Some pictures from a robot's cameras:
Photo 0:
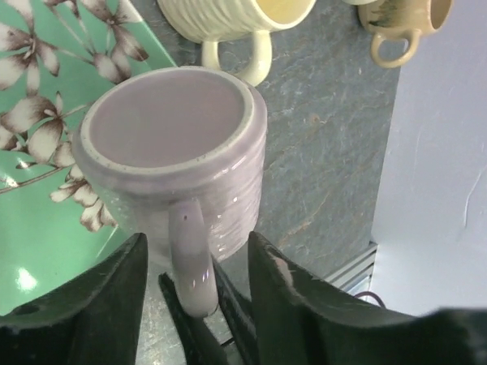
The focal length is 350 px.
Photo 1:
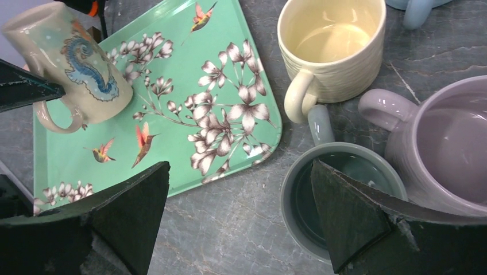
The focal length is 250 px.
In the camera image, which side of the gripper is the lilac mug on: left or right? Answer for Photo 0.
Left.

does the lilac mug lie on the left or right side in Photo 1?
Right.

